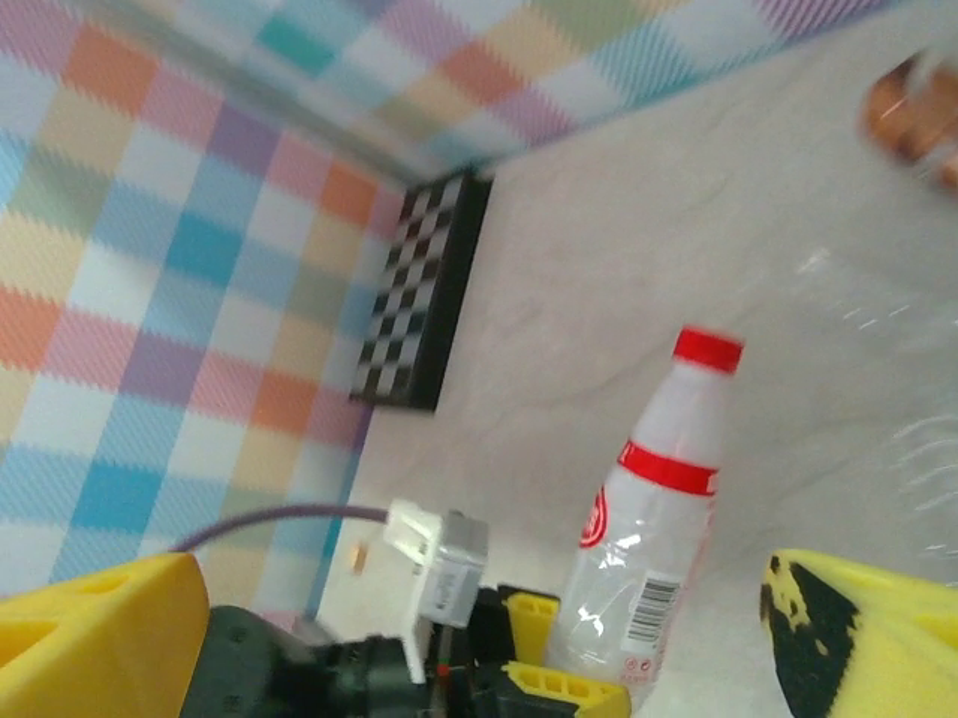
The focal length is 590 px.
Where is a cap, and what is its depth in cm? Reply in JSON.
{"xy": [704, 347], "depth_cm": 27.1}
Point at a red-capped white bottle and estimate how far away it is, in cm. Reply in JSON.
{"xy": [650, 519], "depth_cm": 27.2}
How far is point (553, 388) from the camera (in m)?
0.63
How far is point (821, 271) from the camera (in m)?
0.45
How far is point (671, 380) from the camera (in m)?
0.28
